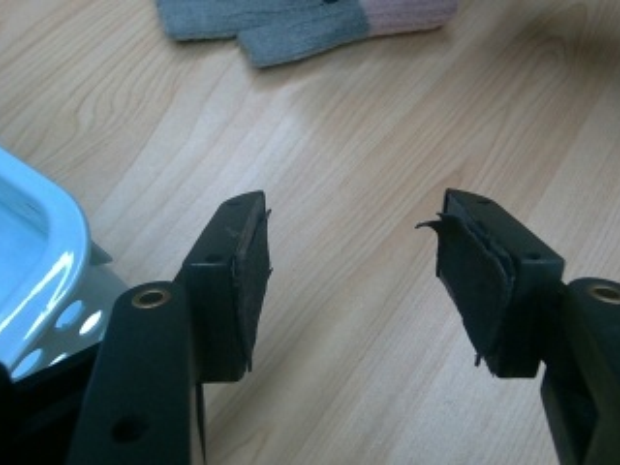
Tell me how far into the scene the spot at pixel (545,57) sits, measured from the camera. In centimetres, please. 23.5 centimetres
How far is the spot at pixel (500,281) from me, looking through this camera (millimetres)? 77 millimetres
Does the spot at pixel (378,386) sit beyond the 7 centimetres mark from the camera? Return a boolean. true
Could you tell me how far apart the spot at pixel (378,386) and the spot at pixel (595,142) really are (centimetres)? 17.2 centimetres
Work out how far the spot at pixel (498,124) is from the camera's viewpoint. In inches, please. 8.4 inches
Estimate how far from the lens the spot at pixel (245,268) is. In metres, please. 0.084 metres
